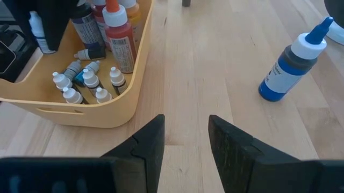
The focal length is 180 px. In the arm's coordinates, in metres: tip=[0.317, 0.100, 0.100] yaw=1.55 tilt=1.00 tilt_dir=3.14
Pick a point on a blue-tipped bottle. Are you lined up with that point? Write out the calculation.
Blue-tipped bottle: pixel (293, 61)
Where the gripper would land if it went straight down: (184, 169)
Gap right in the picture ≈ 0.119 m
Gap up in the picture ≈ 0.093 m
Picture right, in the arm's axes = (cos(yaw), sin(yaw)) = (cos(1.55), sin(1.55)) = (0.021, 1.000)
Picture up, in the arm's axes = (-sin(yaw), cos(yaw)) = (-1.000, 0.021)
Move = gap right * picture right + gap up * picture up = 0.119 * (0.021, 1.000) + 0.093 * (-1.000, 0.021) = (-0.091, 0.121) m
New position = tip + move = (0.317, 0.100) + (-0.091, 0.121) = (0.226, 0.221) m
Distance to move = sqrt((-0.091)^2 + 0.121^2) = 0.151 m
Lined up (within 0.02 m)? 0.151 >= 0.02, so no
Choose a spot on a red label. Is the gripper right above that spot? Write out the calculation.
Red label: pixel (121, 40)
Where the gripper would land if it went straight down: (184, 169)
Gap right in the picture ≈ -0.077 m
Gap up in the picture ≈ 0.137 m
Picture right, in the arm's axes = (cos(yaw), sin(yaw)) = (cos(1.55), sin(1.55)) = (0.021, 1.000)
Picture up, in the arm's axes = (-sin(yaw), cos(yaw)) = (-1.000, 0.021)
Move = gap right * picture right + gap up * picture up = -0.077 * (0.021, 1.000) + 0.137 * (-1.000, 0.021) = (-0.139, -0.074) m
New position = tip + move = (0.317, 0.100) + (-0.139, -0.074) = (0.178, 0.026) m
Distance to move = sqrt((-0.139)^2 + (-0.074)^2) = 0.157 m
Lined up (within 0.02 m)? 0.157 >= 0.02, so no
